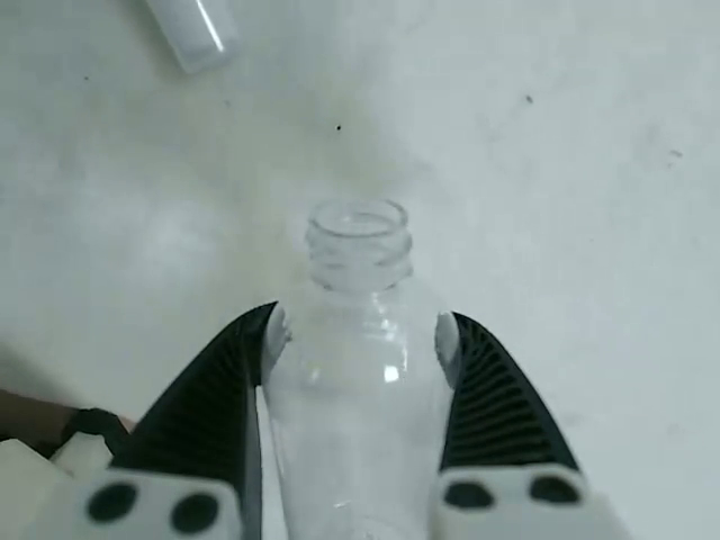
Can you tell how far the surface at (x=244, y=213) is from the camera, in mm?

about 163 millimetres

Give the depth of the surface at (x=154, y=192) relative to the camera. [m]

about 0.162 metres

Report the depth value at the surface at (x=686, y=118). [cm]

about 14.5 centimetres

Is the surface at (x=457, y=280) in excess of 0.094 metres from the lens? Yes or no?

yes

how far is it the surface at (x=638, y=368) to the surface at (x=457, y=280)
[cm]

about 7.3 centimetres

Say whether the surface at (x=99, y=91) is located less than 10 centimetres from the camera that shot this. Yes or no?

no

